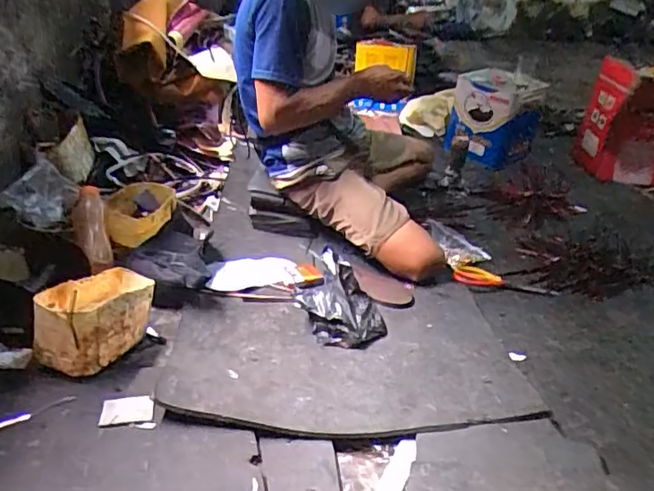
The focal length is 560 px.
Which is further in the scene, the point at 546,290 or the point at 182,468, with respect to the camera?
the point at 546,290

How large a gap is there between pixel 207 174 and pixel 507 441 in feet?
3.663

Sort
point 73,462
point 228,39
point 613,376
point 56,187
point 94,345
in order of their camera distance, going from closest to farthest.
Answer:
point 73,462 < point 94,345 < point 613,376 < point 56,187 < point 228,39

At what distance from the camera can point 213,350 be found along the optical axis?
3.151ft

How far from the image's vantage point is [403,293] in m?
1.225

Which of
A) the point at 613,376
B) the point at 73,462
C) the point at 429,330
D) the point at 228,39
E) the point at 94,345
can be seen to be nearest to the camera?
the point at 73,462

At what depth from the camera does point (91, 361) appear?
85.2cm

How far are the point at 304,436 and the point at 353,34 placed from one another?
7.264 ft

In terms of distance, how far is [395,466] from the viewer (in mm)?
786

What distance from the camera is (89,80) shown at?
1597 mm

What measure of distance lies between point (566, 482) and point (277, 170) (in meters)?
0.937

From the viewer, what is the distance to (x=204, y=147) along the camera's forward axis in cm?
163.8

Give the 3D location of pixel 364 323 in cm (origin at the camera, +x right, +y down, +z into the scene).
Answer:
(7.1, 14.8, 105.2)

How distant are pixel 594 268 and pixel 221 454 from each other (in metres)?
0.974

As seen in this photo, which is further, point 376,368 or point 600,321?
point 600,321

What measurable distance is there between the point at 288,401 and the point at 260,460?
0.130m

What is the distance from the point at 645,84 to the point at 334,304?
1.311 meters

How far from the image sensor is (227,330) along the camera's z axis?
1.033 metres

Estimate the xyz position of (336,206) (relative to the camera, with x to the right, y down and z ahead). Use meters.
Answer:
(0.023, -0.093, 1.317)

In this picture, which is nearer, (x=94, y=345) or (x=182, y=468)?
(x=182, y=468)

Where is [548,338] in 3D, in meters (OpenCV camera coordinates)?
(0.425, 0.178, 1.061)

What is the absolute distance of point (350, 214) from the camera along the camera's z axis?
1294mm

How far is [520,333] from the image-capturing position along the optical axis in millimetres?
1078
